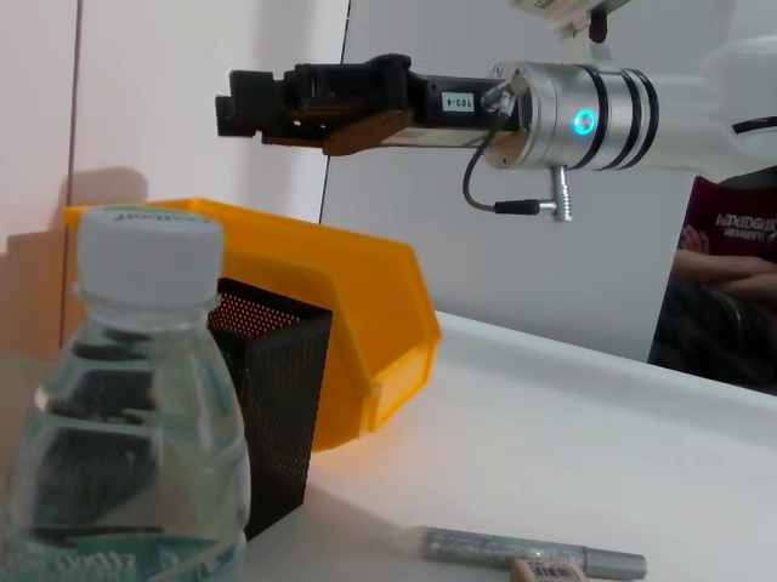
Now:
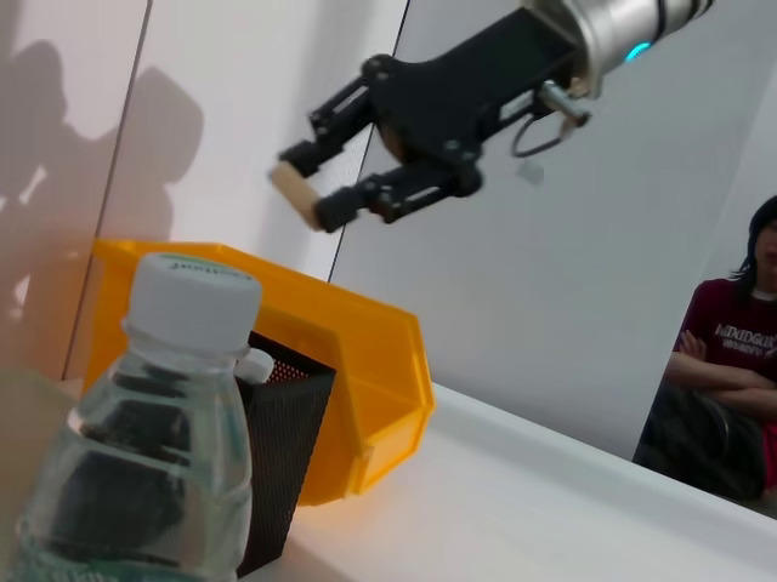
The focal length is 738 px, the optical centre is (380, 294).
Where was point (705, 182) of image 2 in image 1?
[693, 67]
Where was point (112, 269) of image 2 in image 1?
hidden
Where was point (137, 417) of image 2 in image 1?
[107, 386]
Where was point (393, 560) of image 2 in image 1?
[417, 492]
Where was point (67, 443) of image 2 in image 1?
[38, 423]
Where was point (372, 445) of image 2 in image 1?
[380, 382]
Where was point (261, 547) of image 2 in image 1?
[279, 498]
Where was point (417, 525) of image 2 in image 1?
[436, 455]
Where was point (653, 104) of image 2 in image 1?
out of view
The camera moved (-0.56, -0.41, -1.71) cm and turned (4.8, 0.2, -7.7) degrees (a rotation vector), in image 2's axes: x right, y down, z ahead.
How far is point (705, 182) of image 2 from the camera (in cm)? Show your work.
In image 1: (693, 67)
Lens distortion: small
Without the rotation = (693, 67) rotated by (-4.8, -0.2, 7.7) degrees = (707, 176)
Shift in y = 176 - 182 = -6 px, too small to triangulate
Depth: about 76.5 cm
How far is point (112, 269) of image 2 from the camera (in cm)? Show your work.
In image 1: hidden, so can't triangulate
Depth: about 47.6 cm
